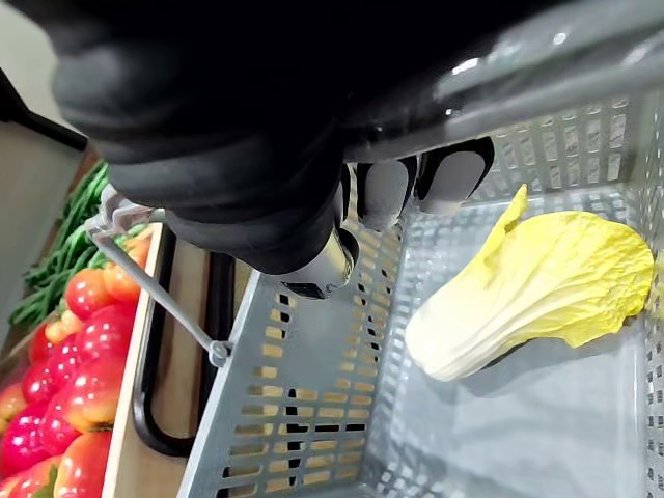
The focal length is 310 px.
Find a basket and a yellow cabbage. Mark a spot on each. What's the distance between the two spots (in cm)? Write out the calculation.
Basket: at (322, 410), depth ≈ 28.7 cm
Yellow cabbage: at (563, 275), depth ≈ 22.1 cm
Difference across the image ≈ 21.3 cm
Depth difference = 28.7 − 22.1 = 6.6 cm
Distance = √(difference across the image² + depth difference²) = √(21.3² + 6.6²) = 22.3 cm
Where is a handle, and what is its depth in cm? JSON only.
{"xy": [146, 435], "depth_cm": 27.2}
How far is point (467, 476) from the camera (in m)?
0.260
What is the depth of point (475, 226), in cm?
33.5
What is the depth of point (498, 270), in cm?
25.1
